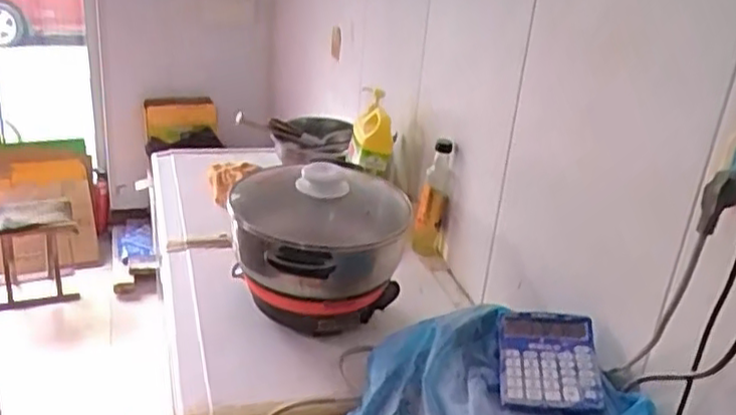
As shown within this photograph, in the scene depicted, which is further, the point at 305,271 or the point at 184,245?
the point at 184,245

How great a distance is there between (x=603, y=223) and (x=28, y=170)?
2.333 m

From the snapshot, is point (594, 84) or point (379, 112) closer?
point (594, 84)

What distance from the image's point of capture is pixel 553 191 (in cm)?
110.5

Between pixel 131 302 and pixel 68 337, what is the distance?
0.810 ft

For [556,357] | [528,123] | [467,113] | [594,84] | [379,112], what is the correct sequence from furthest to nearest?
1. [379,112]
2. [467,113]
3. [528,123]
4. [594,84]
5. [556,357]

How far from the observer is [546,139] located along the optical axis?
3.603ft

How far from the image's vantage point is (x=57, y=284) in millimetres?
2602

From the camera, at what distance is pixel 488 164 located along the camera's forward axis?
124.8 centimetres

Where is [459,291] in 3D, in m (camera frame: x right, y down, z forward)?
(0.175, 0.161, 1.338)

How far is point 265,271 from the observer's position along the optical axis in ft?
3.393

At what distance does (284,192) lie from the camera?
1.127 metres

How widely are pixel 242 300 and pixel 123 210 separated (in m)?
1.392

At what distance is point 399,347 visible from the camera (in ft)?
3.060

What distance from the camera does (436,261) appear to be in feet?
4.730

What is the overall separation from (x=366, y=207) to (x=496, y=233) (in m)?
0.270

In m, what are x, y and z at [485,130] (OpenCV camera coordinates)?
(0.209, -0.137, 1.244)

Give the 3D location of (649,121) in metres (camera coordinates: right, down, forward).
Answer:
(0.385, -0.118, 0.959)

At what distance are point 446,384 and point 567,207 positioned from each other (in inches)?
15.13

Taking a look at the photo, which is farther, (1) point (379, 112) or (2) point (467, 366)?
(1) point (379, 112)

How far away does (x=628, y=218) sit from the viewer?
102.7cm

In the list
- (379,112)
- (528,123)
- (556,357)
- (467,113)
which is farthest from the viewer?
(379,112)

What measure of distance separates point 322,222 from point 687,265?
601 mm
